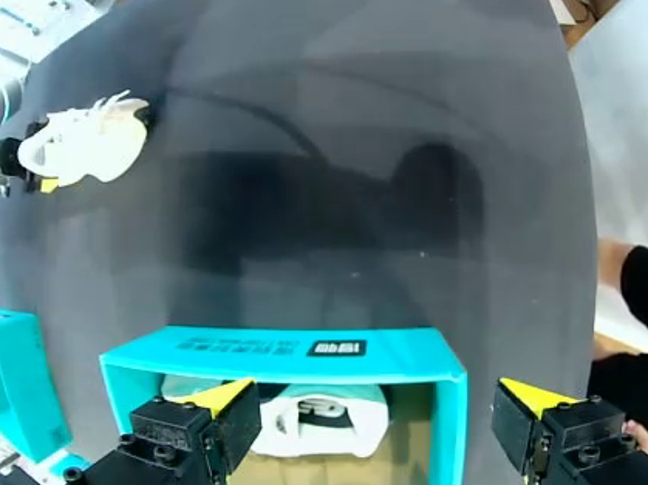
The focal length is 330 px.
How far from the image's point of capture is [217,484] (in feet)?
0.230

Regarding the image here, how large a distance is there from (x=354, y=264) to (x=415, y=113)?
19.9 centimetres

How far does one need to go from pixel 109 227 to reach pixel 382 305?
434 mm

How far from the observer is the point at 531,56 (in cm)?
33.8

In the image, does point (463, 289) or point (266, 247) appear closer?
point (463, 289)

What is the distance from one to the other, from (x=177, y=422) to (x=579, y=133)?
501 mm

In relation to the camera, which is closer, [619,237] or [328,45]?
[328,45]

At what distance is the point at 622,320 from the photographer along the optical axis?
689 mm

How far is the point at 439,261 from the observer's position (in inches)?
14.22

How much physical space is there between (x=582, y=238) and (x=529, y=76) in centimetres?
23.5

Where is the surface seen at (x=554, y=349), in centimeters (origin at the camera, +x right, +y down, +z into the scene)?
(29.6, 14.0, 33.3)

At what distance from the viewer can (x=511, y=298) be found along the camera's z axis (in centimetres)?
34.5

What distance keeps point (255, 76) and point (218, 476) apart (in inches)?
17.54

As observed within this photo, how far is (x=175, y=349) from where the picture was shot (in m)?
0.318

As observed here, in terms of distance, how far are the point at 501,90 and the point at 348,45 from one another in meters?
0.211

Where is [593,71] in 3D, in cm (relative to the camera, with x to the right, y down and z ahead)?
(88.9, -62.6, 72.8)

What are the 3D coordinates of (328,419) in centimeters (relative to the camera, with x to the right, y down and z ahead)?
(-0.1, 18.9, 31.5)

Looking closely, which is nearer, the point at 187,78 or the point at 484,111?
the point at 484,111

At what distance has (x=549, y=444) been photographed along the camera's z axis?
55mm

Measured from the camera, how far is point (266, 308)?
396 millimetres

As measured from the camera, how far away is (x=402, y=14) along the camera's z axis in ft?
1.213
